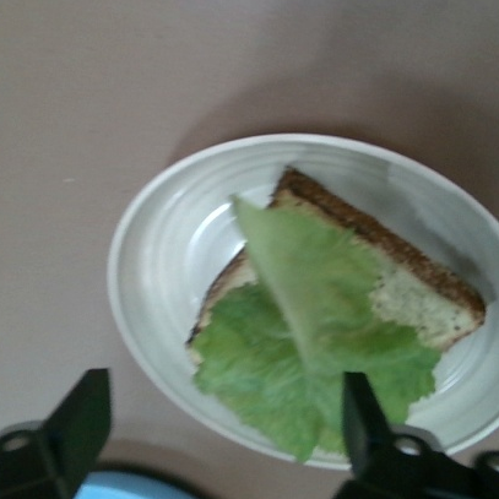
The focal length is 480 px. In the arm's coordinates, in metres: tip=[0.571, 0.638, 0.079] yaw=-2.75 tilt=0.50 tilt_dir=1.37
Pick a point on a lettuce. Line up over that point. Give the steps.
Lettuce: at (278, 343)
Where the gripper would land: (269, 296)
Gap right in the image ≈ 0.006 m
Gap up in the image ≈ -0.021 m
Image right, in the arm's axes = (cos(yaw), sin(yaw)) = (cos(-2.75), sin(-2.75)) = (-0.924, -0.382)
Image up, in the arm's axes = (-sin(yaw), cos(yaw)) = (0.382, -0.924)
Move = gap right × image right + gap up × image up = 0.006 × (-0.924, -0.382) + (-0.021) × (0.382, -0.924) = (-0.014, 0.017) m
Goal = tip + move = (0.571, 0.638) + (-0.014, 0.017) = (0.557, 0.655) m
Length of the move = √((-0.014)² + 0.017²) = 0.022 m
Lined up before the move (within 0.02 m)? 0.022 ≥ 0.02, so no
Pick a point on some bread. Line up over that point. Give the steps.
Bread: at (418, 293)
Where the gripper would land: (269, 296)
Gap right in the image ≈ 0.062 m
Gap up in the image ≈ 0.003 m
Image right, in the arm's axes = (cos(yaw), sin(yaw)) = (cos(-2.75), sin(-2.75)) = (-0.924, -0.382)
Image up, in the arm's axes = (-sin(yaw), cos(yaw)) = (0.382, -0.924)
Move = gap right × image right + gap up × image up = 0.062 × (-0.924, -0.382) + 0.003 × (0.382, -0.924) = (-0.056, -0.026) m
Goal = tip + move = (0.571, 0.638) + (-0.056, -0.026) = (0.515, 0.612) m
Length of the move = √((-0.056)² + (-0.026)²) = 0.062 m
Lined up before the move (within 0.02 m)? 0.062 ≥ 0.02, so no
